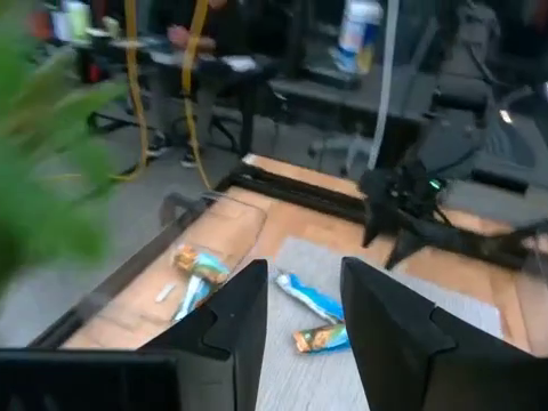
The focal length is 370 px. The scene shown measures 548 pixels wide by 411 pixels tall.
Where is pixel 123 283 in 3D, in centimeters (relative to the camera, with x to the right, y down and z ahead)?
(-22.0, 11.4, 52.9)

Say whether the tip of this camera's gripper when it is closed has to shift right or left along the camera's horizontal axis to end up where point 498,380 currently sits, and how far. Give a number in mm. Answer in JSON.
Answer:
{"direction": "right", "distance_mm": 22}

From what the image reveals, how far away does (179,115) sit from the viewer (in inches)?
111.78

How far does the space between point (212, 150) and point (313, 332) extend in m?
2.764

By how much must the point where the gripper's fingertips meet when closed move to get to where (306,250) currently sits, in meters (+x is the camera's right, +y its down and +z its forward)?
(0.052, 0.061, 0.558)

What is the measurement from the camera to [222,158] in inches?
118.37

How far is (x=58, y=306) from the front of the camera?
1.502 ft

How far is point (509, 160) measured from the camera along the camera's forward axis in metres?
1.048

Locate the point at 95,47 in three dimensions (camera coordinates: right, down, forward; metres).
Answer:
(-1.016, -0.898, 2.048)

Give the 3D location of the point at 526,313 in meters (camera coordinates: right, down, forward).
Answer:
(0.404, 0.173, 0.602)

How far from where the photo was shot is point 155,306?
1.661ft

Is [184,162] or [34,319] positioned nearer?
[34,319]

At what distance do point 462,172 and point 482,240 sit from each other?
1.032 ft

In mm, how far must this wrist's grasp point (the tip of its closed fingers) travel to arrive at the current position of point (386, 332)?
39

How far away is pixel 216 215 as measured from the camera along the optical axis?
2.361 ft

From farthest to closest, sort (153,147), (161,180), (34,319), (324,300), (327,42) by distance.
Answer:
(153,147) → (161,180) → (327,42) → (324,300) → (34,319)

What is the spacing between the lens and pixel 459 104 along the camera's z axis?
1.637 ft

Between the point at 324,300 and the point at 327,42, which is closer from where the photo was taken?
the point at 324,300

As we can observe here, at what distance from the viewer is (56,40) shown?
2.222 metres

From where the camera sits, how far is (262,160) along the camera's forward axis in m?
0.969

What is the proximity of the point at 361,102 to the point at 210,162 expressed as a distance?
6.507 feet

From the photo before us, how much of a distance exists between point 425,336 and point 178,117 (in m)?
2.970

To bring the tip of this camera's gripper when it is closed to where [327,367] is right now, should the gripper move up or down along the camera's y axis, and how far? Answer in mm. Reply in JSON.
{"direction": "down", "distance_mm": 184}

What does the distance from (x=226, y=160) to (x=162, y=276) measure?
2474mm

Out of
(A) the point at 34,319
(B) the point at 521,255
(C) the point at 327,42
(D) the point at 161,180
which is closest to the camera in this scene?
(A) the point at 34,319

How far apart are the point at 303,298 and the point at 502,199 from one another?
71.4 centimetres

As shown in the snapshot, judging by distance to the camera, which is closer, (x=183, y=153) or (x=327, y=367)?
(x=327, y=367)
